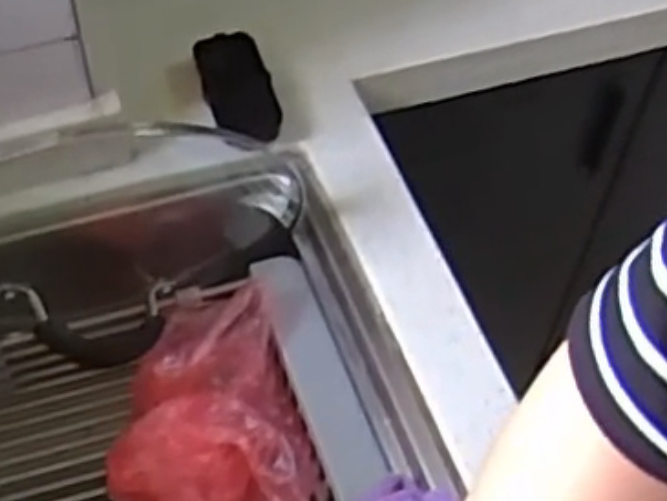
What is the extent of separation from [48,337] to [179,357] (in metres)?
0.09

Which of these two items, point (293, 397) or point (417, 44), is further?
point (417, 44)

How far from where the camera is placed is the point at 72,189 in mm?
771

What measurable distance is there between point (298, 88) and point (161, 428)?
306 millimetres

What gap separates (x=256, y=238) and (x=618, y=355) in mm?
443

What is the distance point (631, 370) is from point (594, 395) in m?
0.02

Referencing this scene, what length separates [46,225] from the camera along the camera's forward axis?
759 millimetres

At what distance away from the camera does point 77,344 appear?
66.4 centimetres

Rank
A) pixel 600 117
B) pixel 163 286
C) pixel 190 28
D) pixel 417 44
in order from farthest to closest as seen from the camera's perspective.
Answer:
pixel 600 117
pixel 190 28
pixel 417 44
pixel 163 286

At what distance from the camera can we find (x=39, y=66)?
2.347 ft

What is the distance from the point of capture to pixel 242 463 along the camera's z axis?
687 mm

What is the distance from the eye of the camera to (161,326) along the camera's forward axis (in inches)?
28.02

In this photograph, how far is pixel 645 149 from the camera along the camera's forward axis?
1.16 m

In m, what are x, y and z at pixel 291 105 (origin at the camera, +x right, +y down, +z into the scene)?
(-0.034, -0.114, 0.824)

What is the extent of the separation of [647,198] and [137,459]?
0.74 m

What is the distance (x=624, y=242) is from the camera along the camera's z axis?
4.074 ft

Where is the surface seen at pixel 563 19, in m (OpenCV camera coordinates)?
(0.201, -0.200, 0.924)

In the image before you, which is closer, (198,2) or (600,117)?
(198,2)

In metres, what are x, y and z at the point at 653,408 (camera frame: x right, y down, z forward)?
(0.112, 0.056, 0.358)

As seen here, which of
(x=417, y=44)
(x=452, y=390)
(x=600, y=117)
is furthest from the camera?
(x=600, y=117)

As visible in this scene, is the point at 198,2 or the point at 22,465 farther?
the point at 198,2

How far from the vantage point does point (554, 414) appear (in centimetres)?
39.2

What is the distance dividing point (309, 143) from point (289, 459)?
25.5 centimetres
